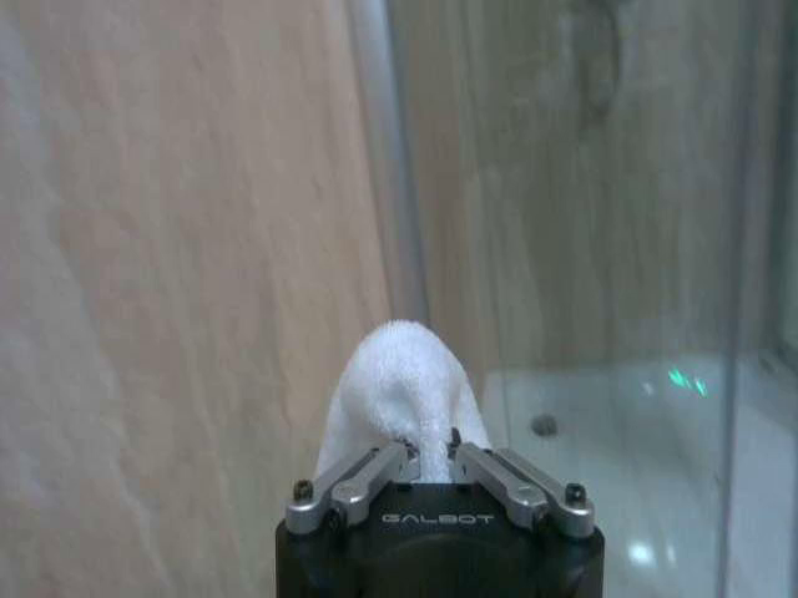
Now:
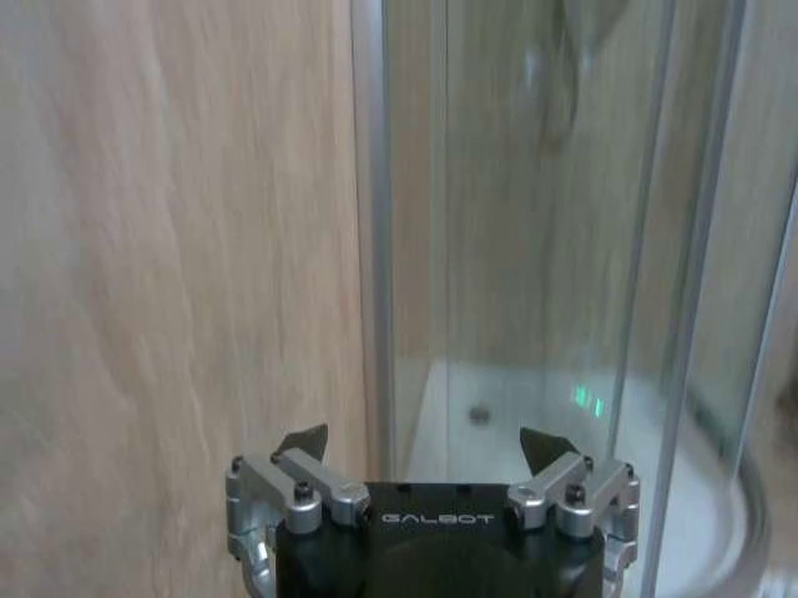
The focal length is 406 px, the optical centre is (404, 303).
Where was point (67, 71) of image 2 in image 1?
out of view
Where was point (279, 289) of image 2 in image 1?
[272, 324]
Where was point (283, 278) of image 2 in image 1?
[276, 308]
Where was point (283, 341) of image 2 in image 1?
[285, 390]
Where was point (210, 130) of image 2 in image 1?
[122, 115]
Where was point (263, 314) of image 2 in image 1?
[249, 362]
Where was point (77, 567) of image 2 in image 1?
out of view
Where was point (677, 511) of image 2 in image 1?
out of view
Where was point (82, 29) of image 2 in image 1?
out of view
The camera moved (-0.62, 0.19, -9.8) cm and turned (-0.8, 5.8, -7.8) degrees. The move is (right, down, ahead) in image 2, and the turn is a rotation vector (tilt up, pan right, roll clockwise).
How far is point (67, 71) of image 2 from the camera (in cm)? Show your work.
Same point in image 1: out of view, so can't triangulate
Depth ≈ 17.4 cm
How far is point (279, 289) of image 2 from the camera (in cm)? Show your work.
Same point in image 1: (272, 324)
Lens distortion: small
Corrected for the turn = (272, 324) rotated by (0.8, -5.8, 7.8) degrees = (224, 297)
Shift in x = 224 − 279 = -55 px
Pixels from centre = 224 − 404 = -180 px
Depth = (focal length × move right − pixels from centre × move ahead) ÷ shift = (406 × (-0.62) − (-180) × (-9.8)) ÷ (-55) = (-251.72 − 1764) ÷ (-55) = -2015.72 ÷ (-55) = 36.6 cm
